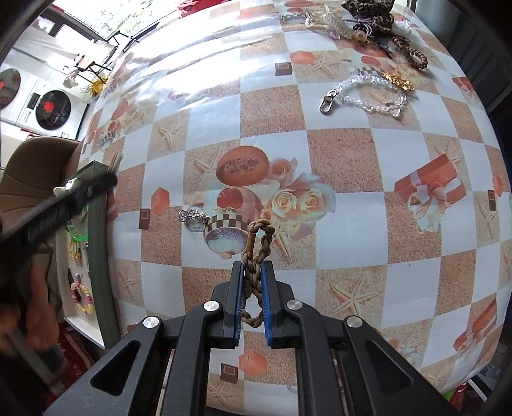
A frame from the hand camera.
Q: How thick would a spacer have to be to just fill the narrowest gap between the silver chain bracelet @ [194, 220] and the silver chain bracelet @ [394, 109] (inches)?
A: 6.1
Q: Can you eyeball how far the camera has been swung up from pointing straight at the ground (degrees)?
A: 17
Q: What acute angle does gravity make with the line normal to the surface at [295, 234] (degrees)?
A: 0
